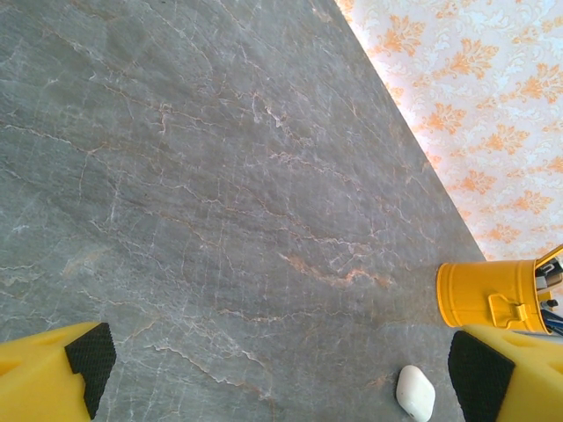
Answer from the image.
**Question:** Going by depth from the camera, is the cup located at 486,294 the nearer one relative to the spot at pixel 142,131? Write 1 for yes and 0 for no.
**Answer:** 0

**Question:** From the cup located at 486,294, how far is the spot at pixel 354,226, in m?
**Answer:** Approx. 0.218 m

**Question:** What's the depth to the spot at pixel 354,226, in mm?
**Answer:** Approx. 362 mm

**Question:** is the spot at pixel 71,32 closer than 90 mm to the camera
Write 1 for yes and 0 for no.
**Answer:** 0

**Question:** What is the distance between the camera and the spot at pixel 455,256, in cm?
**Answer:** Approx. 55.3 cm

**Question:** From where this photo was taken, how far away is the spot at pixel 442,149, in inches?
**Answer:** Approx. 22.1 in

